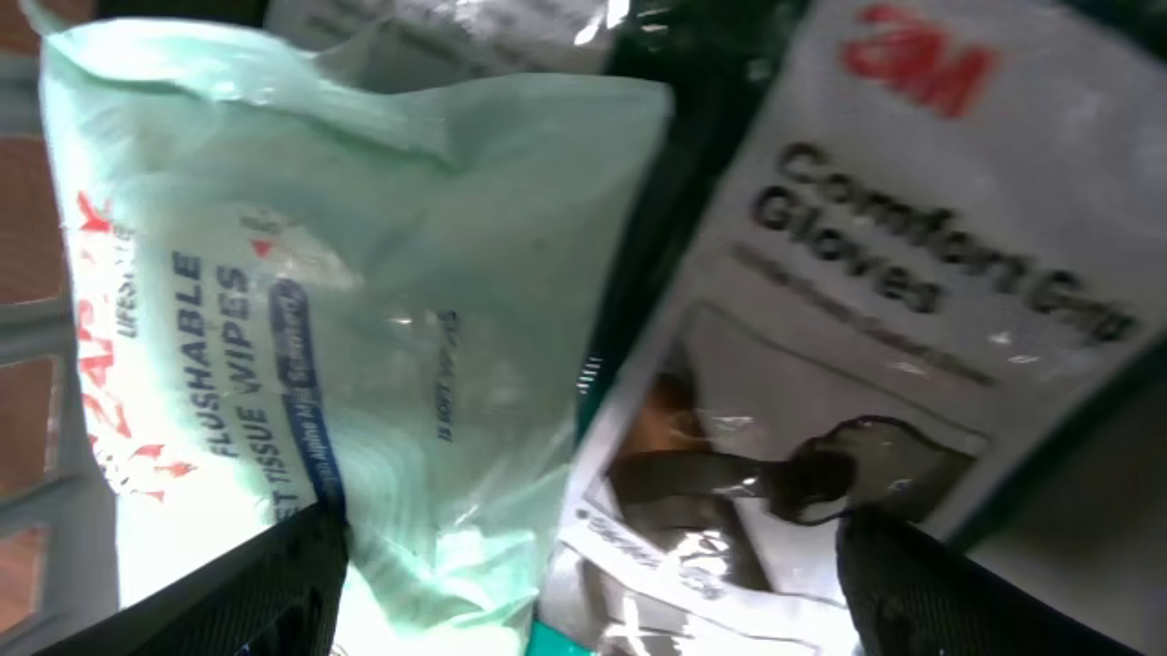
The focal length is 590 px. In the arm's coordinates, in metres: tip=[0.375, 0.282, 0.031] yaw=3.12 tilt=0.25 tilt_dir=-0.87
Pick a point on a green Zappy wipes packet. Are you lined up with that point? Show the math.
Green Zappy wipes packet: pixel (341, 243)
Spot straight below the gripper: (582, 538)
Error right in the picture ≈ -0.028 m
Error up in the picture ≈ 0.048 m
Picture right, in the arm's axes = (cos(yaw), sin(yaw)) = (cos(3.12), sin(3.12)) = (-1.000, 0.022)
Picture up, in the arm's axes = (-sin(yaw), cos(yaw)) = (-0.022, -1.000)
Move = error right · picture right + error up · picture up = -0.028 · (-1.000, 0.022) + 0.048 · (-0.022, -1.000) = (0.027, -0.049) m
Target = tip + move = (0.375, 0.282) + (0.027, -0.049) = (0.402, 0.233) m
Distance to move = √(0.027² + (-0.049)²) = 0.056 m
Lined up (within 0.02 m)? 0.056 ≥ 0.02, so no
